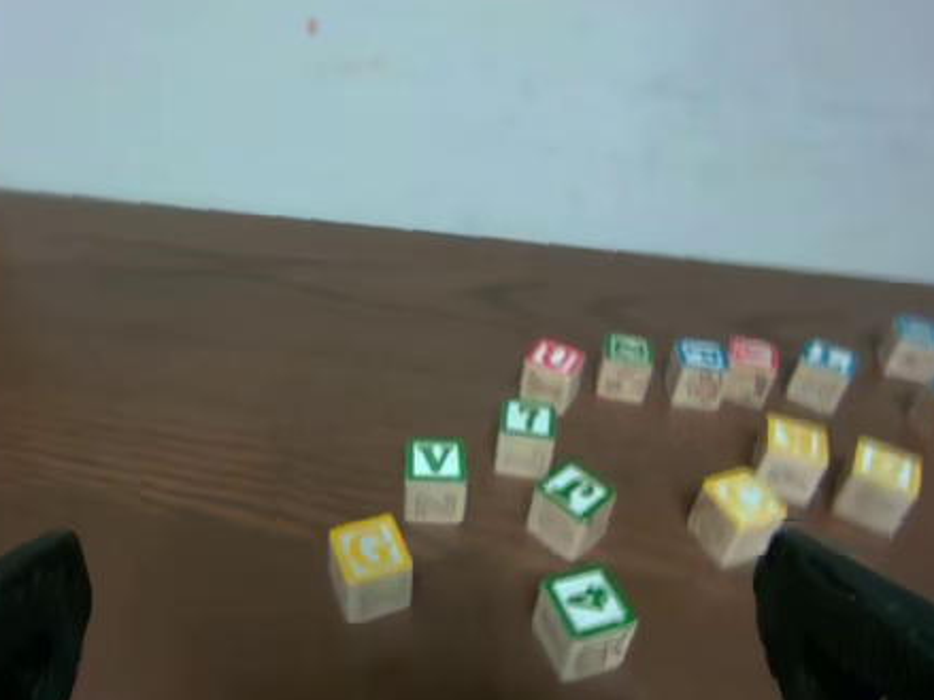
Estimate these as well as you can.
1. Quick check: one of the loose blocks wider than 2cm? Return a boolean.
True
